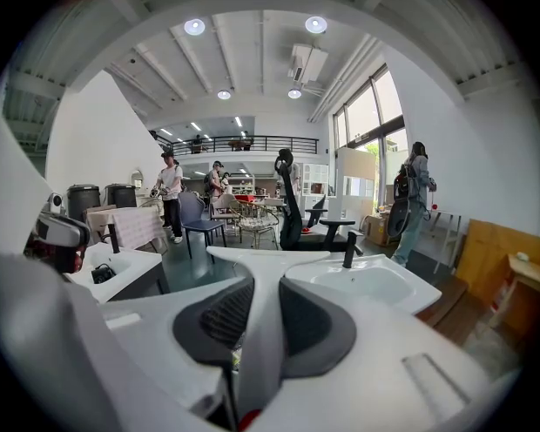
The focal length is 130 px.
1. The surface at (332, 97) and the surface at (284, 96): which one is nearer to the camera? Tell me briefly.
The surface at (332, 97) is closest.
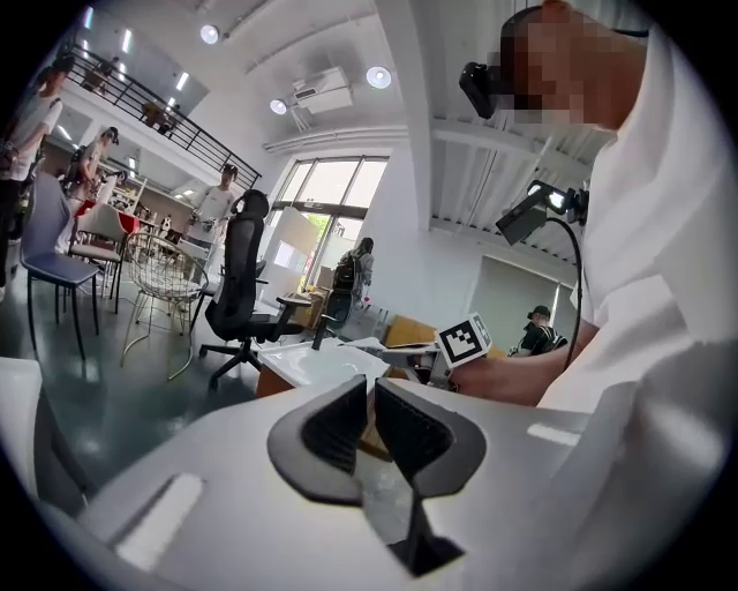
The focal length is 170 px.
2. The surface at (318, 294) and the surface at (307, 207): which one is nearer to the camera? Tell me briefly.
The surface at (318, 294) is closest.
